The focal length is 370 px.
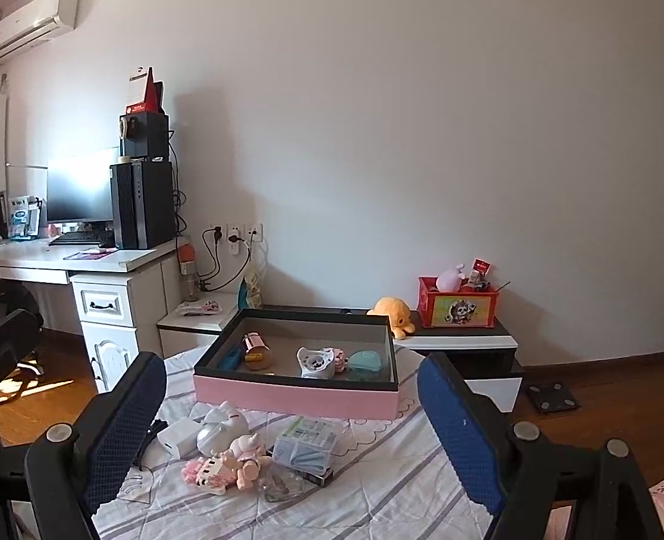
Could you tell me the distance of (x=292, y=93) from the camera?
1.507m

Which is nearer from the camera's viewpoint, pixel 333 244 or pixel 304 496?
pixel 304 496

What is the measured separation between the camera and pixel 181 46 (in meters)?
1.463

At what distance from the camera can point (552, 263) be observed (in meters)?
1.614

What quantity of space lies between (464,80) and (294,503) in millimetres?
1712

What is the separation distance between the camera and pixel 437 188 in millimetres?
1574

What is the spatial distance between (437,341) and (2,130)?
2.851 meters

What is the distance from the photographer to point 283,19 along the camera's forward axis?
1421 mm

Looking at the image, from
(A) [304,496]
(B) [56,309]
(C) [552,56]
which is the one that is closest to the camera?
(A) [304,496]

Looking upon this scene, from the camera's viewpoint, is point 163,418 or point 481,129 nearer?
point 163,418

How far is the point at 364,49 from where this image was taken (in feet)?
4.741

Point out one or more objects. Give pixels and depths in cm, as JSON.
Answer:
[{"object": "low cabinet", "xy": [463, 339], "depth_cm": 139.3}, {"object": "white charger cube", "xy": [177, 434], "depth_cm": 37.7}, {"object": "pink box", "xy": [297, 392], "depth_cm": 46.1}, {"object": "red toy crate", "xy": [456, 308], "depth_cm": 146.9}, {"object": "silver round toy", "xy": [218, 434], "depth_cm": 36.4}, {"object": "blue pack", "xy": [303, 453], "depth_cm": 34.4}]

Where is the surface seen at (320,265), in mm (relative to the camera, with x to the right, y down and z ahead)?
(-50, -19, 1680)

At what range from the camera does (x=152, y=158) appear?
136.4 cm

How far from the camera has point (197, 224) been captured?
1663 mm

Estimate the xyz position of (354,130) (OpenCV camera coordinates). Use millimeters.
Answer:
(108, -611, 1535)

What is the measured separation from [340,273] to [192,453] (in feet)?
4.384

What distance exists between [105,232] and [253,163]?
0.827m
